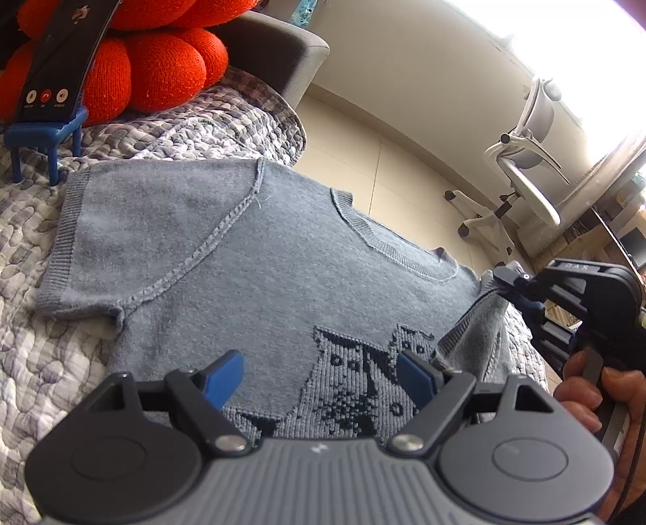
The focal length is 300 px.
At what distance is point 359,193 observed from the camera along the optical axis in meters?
1.187

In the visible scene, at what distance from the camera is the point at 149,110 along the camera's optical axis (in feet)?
0.889

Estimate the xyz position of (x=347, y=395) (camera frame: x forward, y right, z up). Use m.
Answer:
(0.189, 0.019, -0.073)

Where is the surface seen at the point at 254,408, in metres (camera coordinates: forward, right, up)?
(0.157, -0.036, -0.069)

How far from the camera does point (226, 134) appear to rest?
335 mm

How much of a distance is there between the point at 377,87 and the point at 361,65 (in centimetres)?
17.7

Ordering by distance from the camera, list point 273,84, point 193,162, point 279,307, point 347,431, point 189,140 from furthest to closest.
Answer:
point 273,84 > point 189,140 > point 193,162 > point 279,307 > point 347,431

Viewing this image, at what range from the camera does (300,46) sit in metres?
0.373

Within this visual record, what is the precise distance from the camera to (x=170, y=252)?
18.5cm

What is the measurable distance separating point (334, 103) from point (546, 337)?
6.336ft

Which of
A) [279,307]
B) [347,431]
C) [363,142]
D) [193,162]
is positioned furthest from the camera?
[363,142]

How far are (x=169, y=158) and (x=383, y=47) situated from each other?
1.804 meters

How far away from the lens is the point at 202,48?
0.293 metres

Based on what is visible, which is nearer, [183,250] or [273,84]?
[183,250]

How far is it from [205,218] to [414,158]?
1.913 metres

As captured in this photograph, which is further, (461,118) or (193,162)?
(461,118)

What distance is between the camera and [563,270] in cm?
16.7

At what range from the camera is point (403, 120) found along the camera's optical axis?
1.695m

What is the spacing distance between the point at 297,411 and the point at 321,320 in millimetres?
69

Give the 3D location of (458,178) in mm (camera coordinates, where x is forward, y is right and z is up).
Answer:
(1864, 984, 745)

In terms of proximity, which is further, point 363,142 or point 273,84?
point 363,142

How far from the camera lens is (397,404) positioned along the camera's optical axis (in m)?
0.202

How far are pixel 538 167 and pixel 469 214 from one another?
693 millimetres
